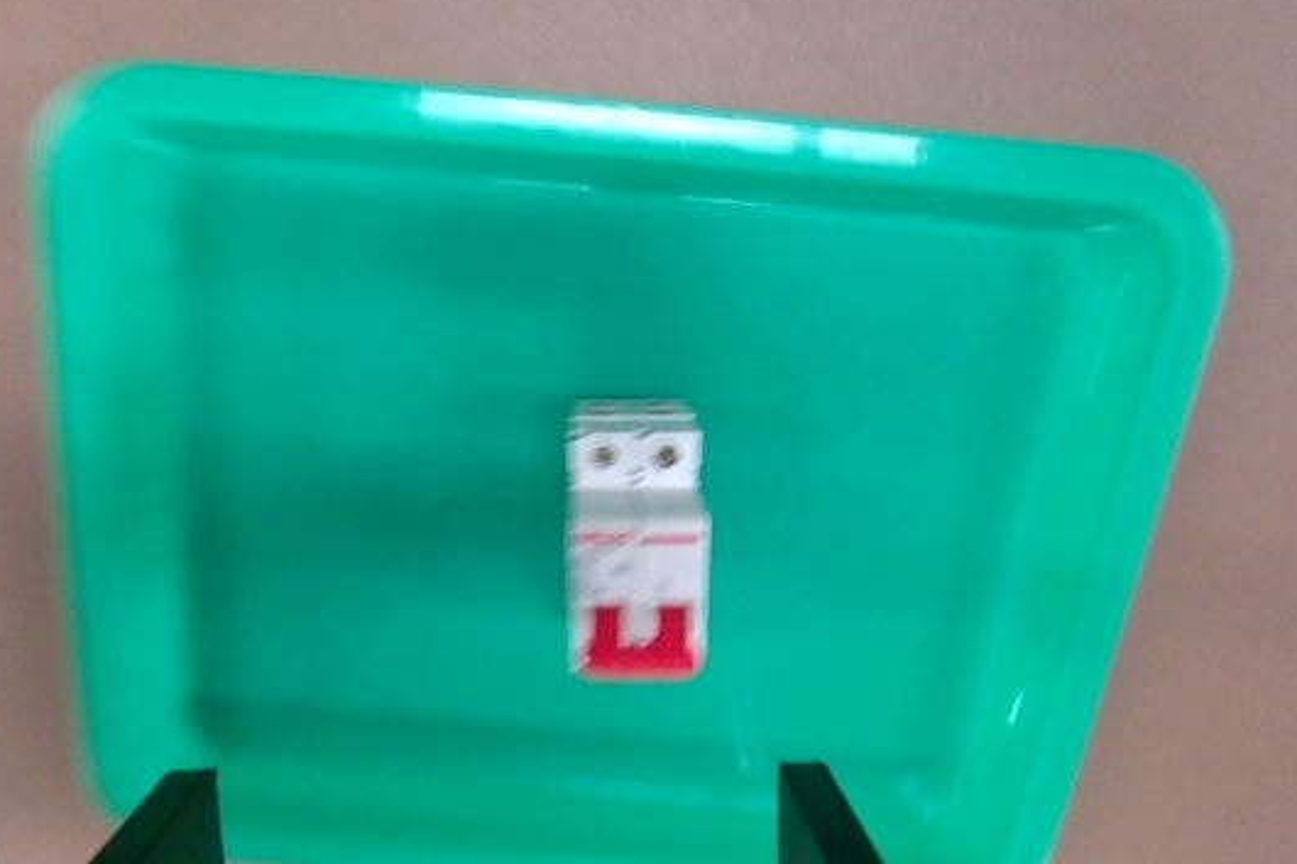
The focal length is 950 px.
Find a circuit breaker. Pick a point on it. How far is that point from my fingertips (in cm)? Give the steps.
Where the fingertips would meet: at (499, 781), depth ~ 16.4 cm
Circuit breaker: at (635, 451), depth ~ 26.7 cm
Forward = object depth - fingertip depth = 26.7 - 16.4 = 10.3 cm
Right of the fingertips ~ 3.1 cm
Down from the fingertips ~ -5.6 cm
Distance = sqrt(forward**2 + right**2 + down**2) = sqrt(10.3**2 + 3.1**2 + (-5.6)**2) = 12.1 cm
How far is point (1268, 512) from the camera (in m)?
0.313
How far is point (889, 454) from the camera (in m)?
0.309
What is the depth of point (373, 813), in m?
0.342
